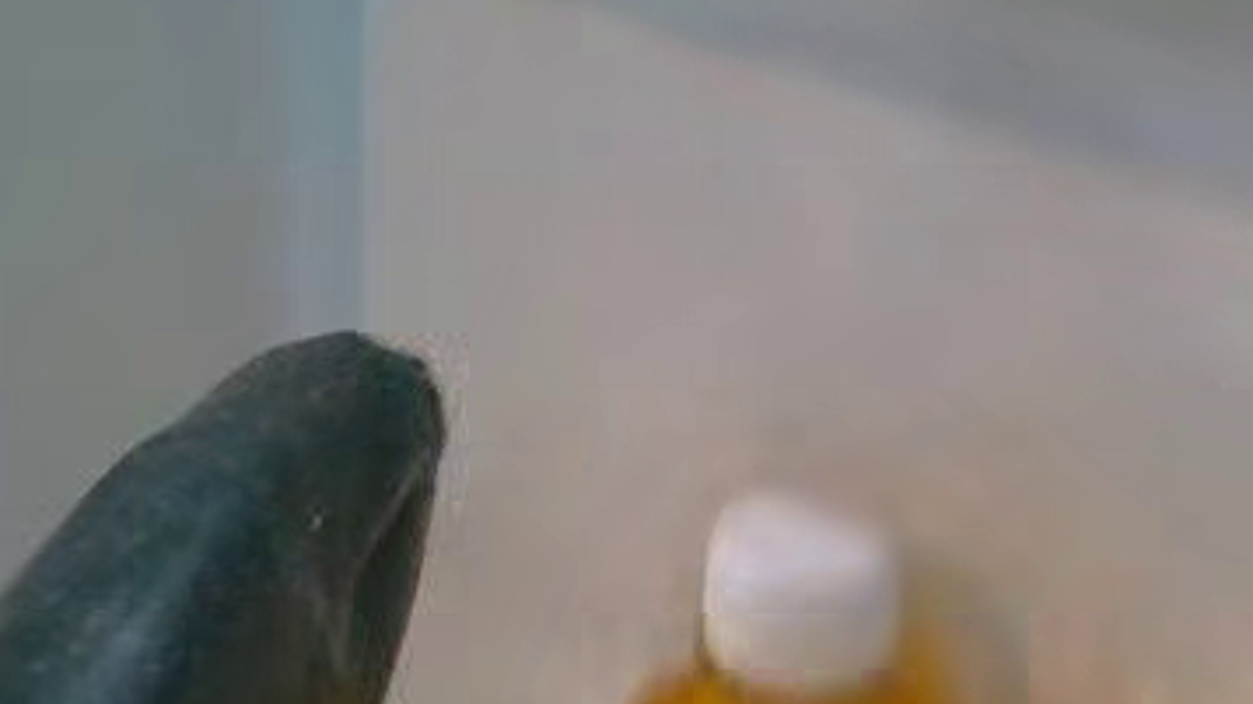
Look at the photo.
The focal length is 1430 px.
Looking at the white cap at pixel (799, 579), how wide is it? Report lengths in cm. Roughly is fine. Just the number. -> 3
